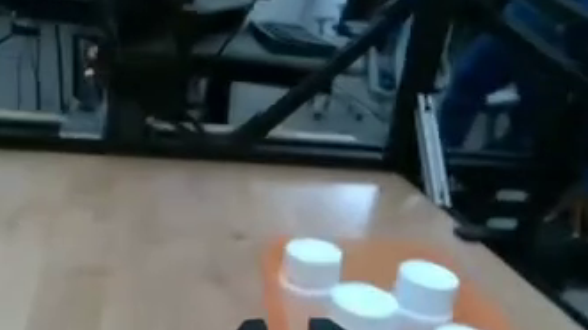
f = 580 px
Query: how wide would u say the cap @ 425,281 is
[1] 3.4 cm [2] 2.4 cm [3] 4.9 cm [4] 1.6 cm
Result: 1
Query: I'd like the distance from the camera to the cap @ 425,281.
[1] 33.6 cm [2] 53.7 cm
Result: 1
